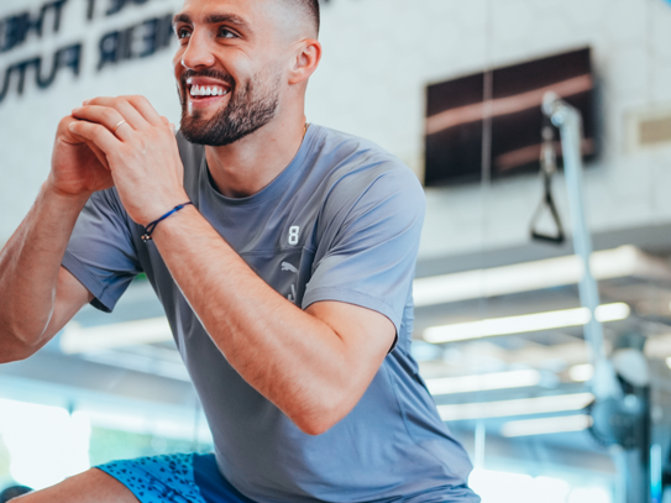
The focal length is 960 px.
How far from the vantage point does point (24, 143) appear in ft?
5.43

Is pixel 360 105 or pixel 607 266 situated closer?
pixel 360 105

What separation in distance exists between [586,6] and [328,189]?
7.32ft

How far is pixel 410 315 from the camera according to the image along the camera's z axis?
137cm

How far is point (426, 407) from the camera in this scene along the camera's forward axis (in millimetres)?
1366

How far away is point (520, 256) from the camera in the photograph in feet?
10.7

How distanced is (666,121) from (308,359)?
277 cm

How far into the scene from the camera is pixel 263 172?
1330 mm

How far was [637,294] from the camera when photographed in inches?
146

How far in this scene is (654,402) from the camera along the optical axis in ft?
12.2

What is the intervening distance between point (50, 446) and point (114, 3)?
86 cm

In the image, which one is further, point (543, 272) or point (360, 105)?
point (543, 272)

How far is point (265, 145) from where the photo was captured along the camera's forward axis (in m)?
1.32

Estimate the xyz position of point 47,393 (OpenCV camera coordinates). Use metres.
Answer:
(-0.48, 0.24, 1.57)

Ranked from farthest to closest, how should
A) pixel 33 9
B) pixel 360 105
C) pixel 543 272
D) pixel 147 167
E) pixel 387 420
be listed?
pixel 543 272, pixel 360 105, pixel 33 9, pixel 387 420, pixel 147 167

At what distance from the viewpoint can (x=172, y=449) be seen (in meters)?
1.74

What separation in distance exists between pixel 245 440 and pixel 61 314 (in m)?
0.30

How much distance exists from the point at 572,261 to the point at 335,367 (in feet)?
8.37

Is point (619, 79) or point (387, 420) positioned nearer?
point (387, 420)

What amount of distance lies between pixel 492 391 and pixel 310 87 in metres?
1.48

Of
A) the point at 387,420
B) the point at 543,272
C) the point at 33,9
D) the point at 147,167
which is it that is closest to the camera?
the point at 147,167

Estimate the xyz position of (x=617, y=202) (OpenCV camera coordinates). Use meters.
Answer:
(0.96, -0.17, 3.39)

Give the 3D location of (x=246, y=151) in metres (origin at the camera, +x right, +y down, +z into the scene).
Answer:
(-0.12, -0.14, 1.31)
